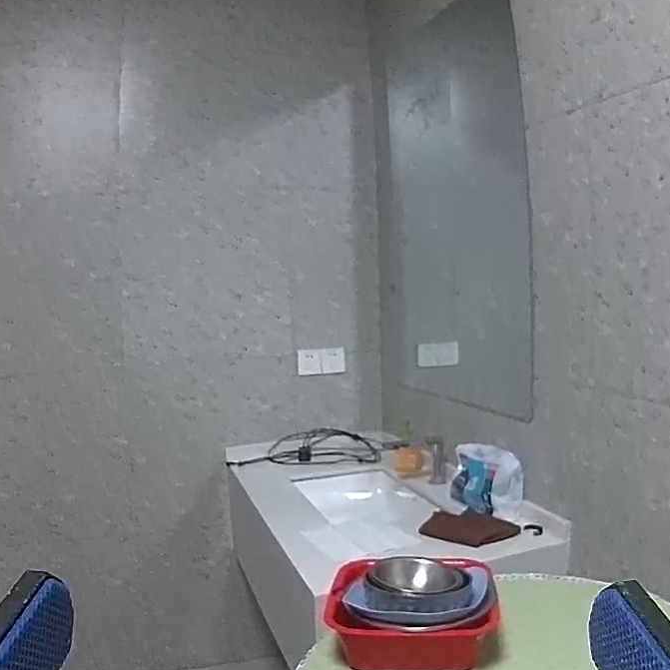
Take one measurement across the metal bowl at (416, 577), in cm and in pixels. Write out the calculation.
True span ≈ 13.4 cm
Opposite edges: (365, 577), (466, 577)
Span in pixels = 466 - 365 = 101 px
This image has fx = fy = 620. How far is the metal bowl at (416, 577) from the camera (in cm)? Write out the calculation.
Distance from the camera = focal length · true span / span in pixels = 620 · 13.4 / 101 = 82.3 cm
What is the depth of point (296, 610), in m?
1.302
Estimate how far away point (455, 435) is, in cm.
180.2
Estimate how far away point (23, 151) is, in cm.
183.8
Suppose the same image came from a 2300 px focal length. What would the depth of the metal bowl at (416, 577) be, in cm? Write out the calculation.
Distance from the camera = focal length · true span / span in pixels = 2300 · 13.4 / 101 = 305.1 cm
